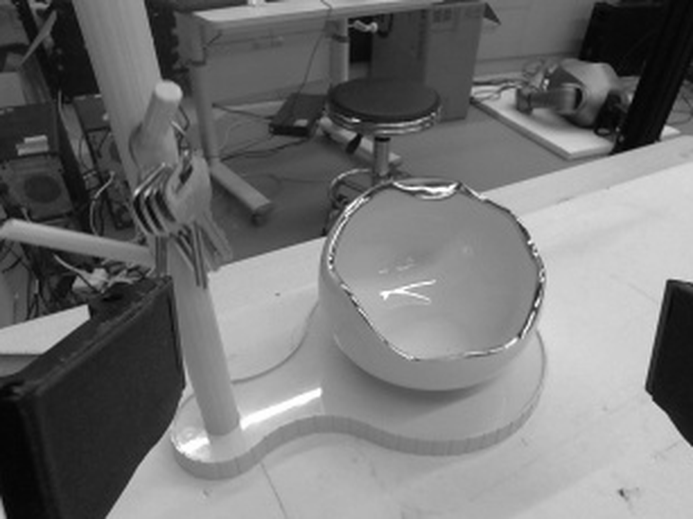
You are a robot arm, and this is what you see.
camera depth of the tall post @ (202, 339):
234 mm.
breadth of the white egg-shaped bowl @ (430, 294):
125 mm.
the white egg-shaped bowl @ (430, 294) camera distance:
349 mm.
